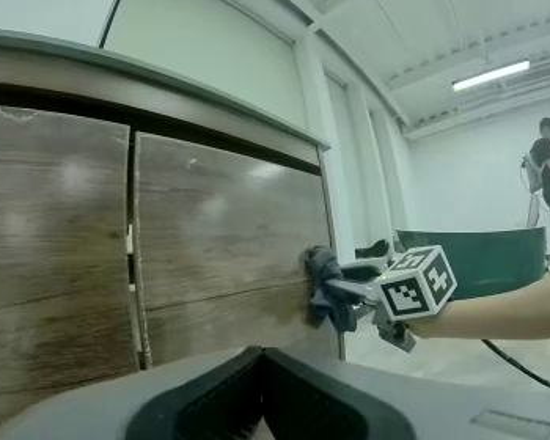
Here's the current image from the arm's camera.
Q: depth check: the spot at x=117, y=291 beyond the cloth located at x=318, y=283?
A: No.
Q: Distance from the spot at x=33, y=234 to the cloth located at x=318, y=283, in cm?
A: 40.2
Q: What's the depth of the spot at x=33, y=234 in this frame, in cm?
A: 14.9
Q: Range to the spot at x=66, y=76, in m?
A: 0.177
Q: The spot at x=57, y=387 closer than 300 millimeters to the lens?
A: Yes.
